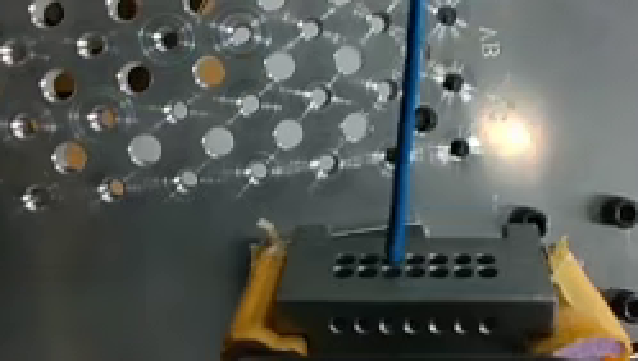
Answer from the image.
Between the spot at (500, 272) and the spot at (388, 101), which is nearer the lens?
the spot at (500, 272)
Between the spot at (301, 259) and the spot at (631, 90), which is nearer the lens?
the spot at (301, 259)
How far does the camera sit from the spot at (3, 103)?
0.220 metres
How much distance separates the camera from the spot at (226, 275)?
0.228 metres
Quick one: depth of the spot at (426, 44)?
0.226 metres
